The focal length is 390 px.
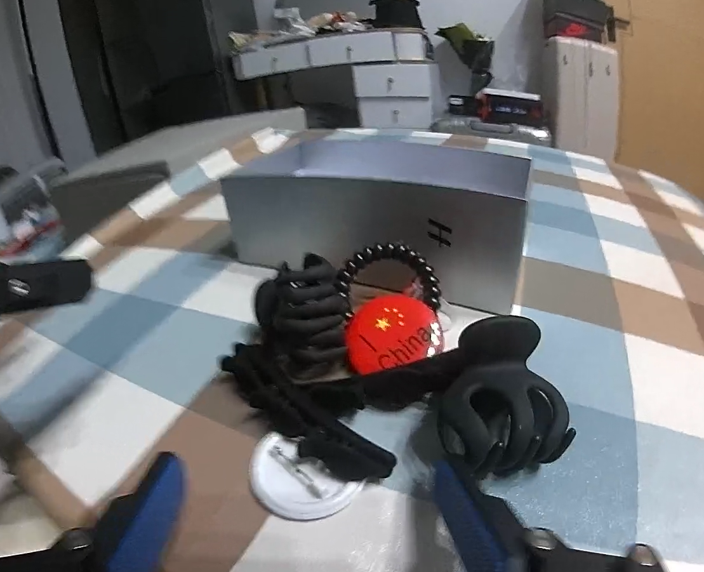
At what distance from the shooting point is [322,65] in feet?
5.256

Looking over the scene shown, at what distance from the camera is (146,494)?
0.077 metres

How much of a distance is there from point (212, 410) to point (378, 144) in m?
0.213

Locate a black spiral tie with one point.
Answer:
[390, 275]

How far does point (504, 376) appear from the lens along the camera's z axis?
12.0cm

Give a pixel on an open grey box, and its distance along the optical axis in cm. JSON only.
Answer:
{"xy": [378, 218], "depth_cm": 20.0}

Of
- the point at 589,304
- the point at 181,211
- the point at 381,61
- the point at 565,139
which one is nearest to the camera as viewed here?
the point at 589,304

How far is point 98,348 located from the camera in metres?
0.196

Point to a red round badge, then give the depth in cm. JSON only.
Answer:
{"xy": [390, 335], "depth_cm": 16.5}

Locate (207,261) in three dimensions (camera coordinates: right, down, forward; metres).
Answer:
(-0.105, -0.020, 0.275)

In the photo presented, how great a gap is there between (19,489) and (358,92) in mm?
1826

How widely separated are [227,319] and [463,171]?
0.182 meters

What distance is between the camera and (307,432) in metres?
0.128

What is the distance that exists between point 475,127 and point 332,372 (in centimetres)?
143.2

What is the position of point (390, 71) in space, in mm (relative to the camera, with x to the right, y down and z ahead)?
(186, -955, 1543)

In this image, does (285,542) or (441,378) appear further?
(441,378)

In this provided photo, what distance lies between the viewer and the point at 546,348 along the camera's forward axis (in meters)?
0.172

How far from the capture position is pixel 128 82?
1947 millimetres

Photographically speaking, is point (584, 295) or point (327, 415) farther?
point (584, 295)

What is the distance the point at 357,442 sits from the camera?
119mm
